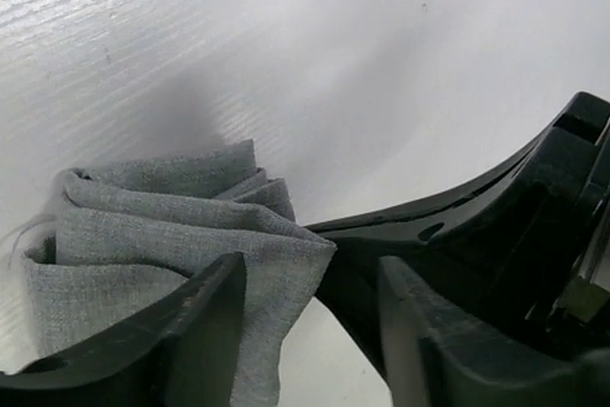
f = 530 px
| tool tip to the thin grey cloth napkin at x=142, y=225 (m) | 0.06 |
